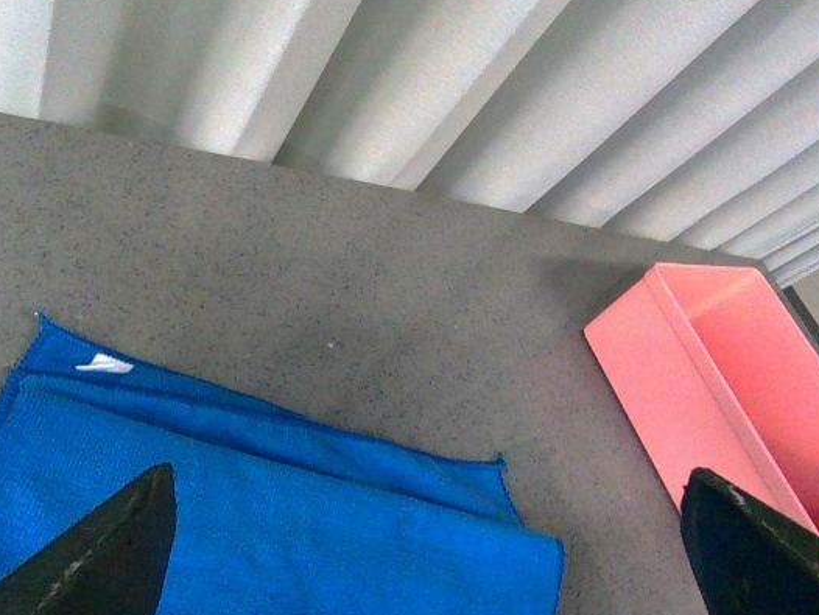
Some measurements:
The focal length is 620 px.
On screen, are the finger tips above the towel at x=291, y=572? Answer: yes
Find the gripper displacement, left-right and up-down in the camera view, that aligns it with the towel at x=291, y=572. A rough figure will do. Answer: 0.05 m left; 0.20 m down
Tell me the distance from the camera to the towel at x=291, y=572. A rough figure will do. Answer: 0.34 m
